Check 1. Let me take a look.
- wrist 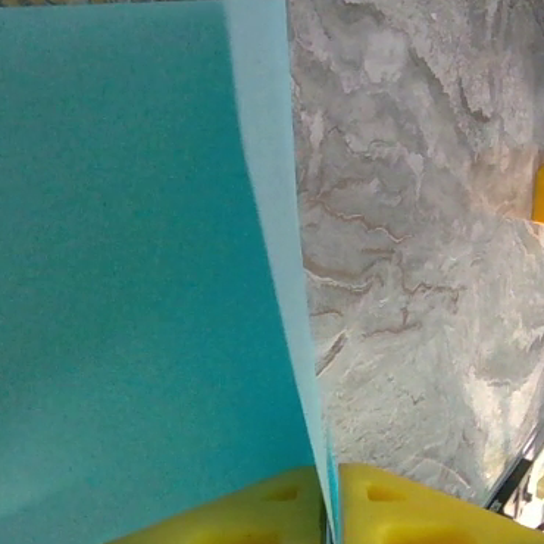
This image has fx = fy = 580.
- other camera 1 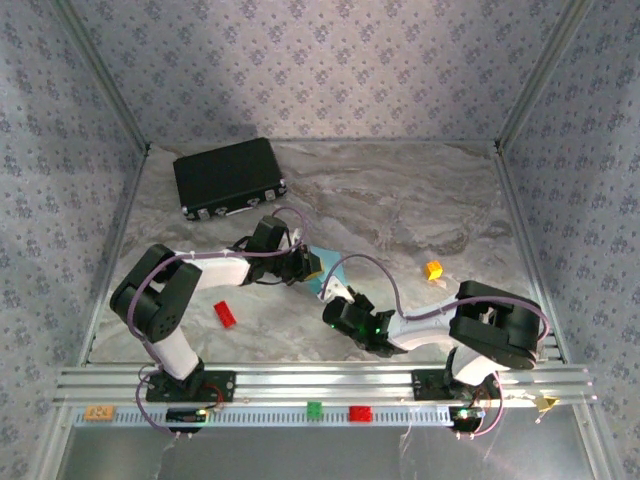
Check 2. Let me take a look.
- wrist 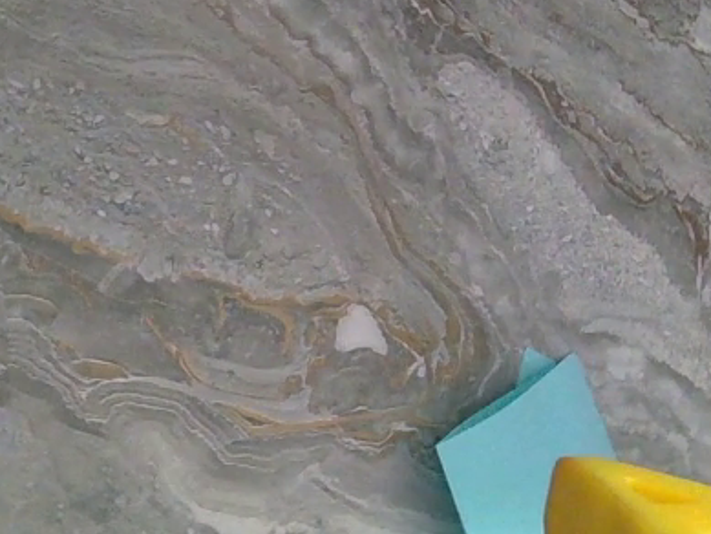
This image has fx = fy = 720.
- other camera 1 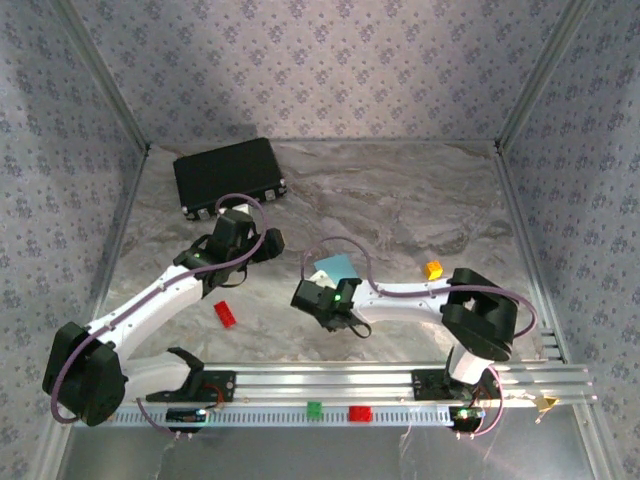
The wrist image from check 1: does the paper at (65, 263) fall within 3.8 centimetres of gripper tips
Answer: nope
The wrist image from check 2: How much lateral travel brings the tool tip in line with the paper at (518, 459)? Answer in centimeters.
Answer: About 9.7 centimetres to the right.
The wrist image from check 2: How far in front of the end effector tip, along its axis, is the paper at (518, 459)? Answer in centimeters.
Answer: Close to 13.6 centimetres.
